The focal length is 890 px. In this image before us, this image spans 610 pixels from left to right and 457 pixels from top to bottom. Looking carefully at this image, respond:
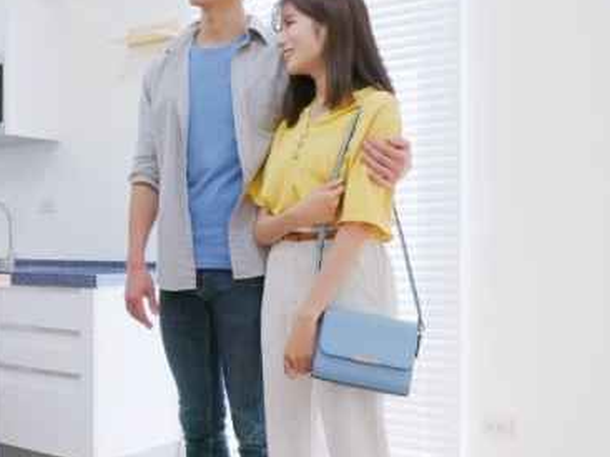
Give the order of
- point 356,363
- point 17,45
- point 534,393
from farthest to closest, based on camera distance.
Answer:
1. point 17,45
2. point 534,393
3. point 356,363

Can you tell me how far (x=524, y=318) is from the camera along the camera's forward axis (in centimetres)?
326

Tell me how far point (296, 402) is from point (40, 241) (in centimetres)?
287

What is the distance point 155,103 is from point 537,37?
159cm

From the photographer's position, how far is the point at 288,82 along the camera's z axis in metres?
2.03

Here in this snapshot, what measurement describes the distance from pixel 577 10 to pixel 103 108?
210 cm

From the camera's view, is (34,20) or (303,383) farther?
(34,20)

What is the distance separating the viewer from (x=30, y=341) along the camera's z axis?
3.45m

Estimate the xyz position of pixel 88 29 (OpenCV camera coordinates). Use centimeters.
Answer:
(-106, -99, 429)

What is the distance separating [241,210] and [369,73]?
0.40 metres

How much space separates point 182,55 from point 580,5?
1575 millimetres

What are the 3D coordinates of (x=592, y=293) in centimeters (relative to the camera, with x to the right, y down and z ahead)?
(89, 21, 315)

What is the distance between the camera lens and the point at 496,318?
3.32 meters

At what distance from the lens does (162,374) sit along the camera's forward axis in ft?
12.0

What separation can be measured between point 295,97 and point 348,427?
0.71m

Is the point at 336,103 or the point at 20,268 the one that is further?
the point at 20,268

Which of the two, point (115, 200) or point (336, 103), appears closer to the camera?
point (336, 103)

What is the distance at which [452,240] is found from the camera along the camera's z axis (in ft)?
11.2

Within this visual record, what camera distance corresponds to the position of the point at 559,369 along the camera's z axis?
3207mm

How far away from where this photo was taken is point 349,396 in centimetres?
186

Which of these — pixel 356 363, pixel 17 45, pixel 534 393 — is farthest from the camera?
pixel 17 45

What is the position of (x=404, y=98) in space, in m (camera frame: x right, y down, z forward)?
(0.35, -0.48, 3.51)

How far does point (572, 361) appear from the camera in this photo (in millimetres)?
3187
